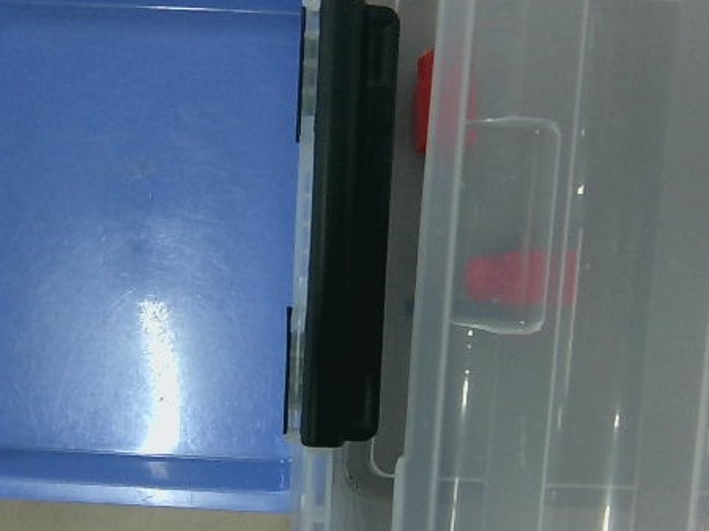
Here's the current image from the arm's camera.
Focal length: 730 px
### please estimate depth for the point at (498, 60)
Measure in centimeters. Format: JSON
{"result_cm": 46.3}

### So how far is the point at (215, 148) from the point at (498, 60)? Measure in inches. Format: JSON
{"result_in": 7.3}

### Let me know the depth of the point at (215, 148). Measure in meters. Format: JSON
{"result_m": 0.456}

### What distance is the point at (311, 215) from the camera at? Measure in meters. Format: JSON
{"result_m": 0.293}

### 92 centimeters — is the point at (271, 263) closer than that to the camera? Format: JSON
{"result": true}

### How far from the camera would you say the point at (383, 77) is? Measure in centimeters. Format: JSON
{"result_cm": 29.8}

